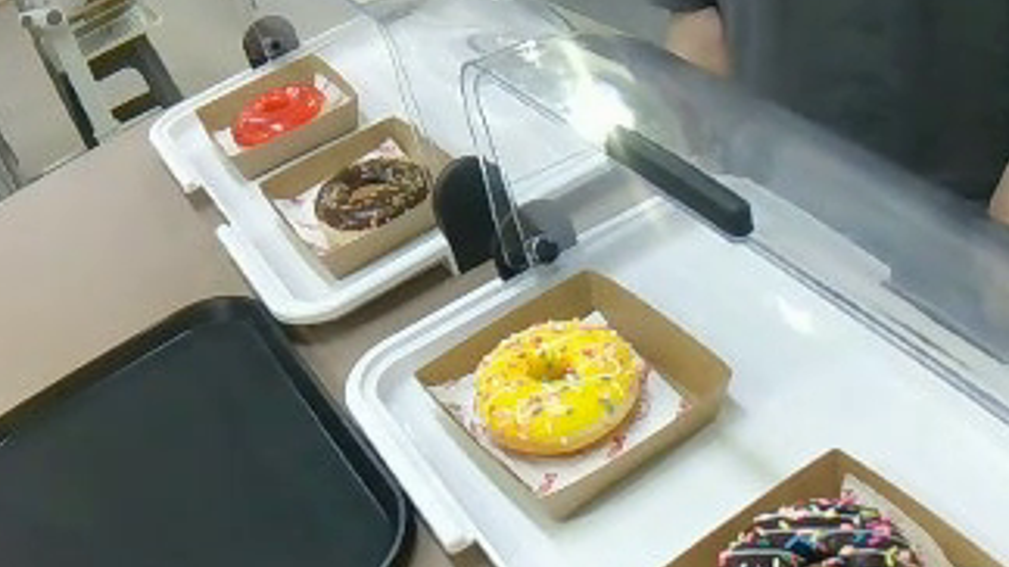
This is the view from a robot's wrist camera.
Question: Let's figure out how wide the yellow donut seen at <558, 381> is. [cm] No need to be exact.
Answer: approx. 9 centimeters

Question: Tell me how far into the scene the black tray seen at <179, 506> sits, measured from the camera. [cm] No need to be exact.
Answer: approx. 65 centimeters

Question: What's the distance from my viewpoint to the yellow donut seen at <558, 381>? [cm] No need to be exact.
Answer: approx. 60 centimeters

